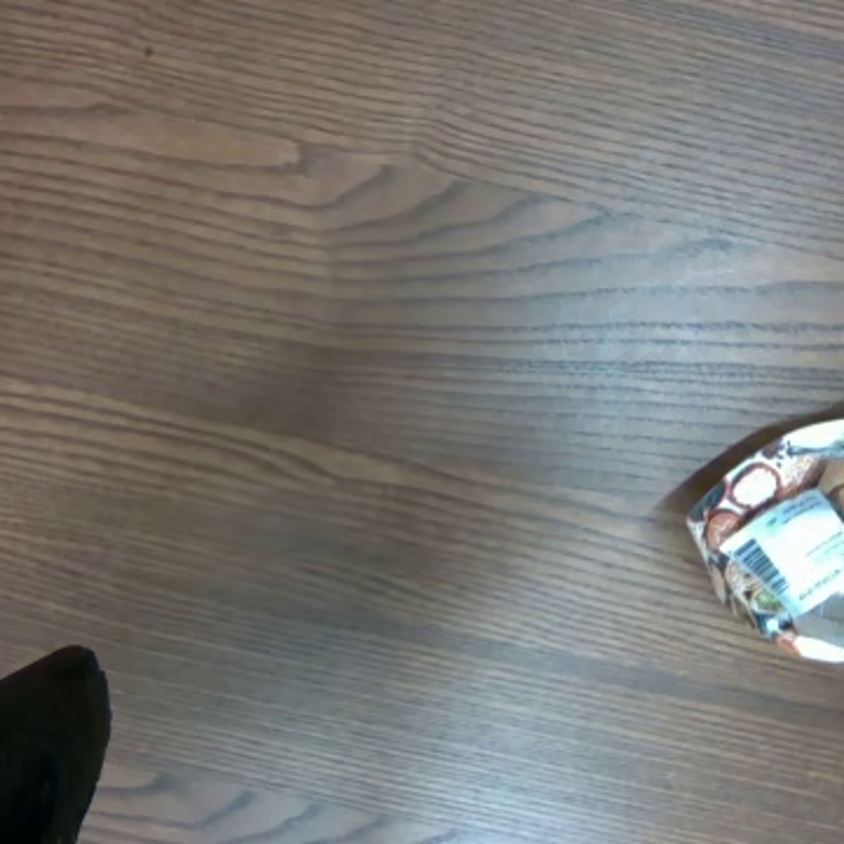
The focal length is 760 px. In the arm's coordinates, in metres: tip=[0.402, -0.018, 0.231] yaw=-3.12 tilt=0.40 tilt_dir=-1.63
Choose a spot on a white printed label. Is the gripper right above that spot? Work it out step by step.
White printed label: at (800, 549)
Where the gripper would land: (478, 470)
Offset right in the picture ≈ 0.131 m
Offset up in the picture ≈ -0.029 m
Picture right, in the arm's axes = (cos(yaw), sin(yaw)) = (cos(-3.12), sin(-3.12)) = (-1.000, -0.022)
Picture up, in the arm's axes = (-sin(yaw), cos(yaw)) = (0.022, -1.000)
Move = offset right × picture right + offset up × picture up = 0.131 × (-1.000, -0.022) + (-0.029) × (0.022, -1.000) = (-0.132, 0.026) m
Goal = tip + move = (0.402, -0.018) + (-0.132, 0.026) = (0.270, 0.008) m
Distance to move = √((-0.132)² + 0.026²) = 0.135 m
Lined up (within 0.02 m)? 0.135 ≥ 0.02, so no
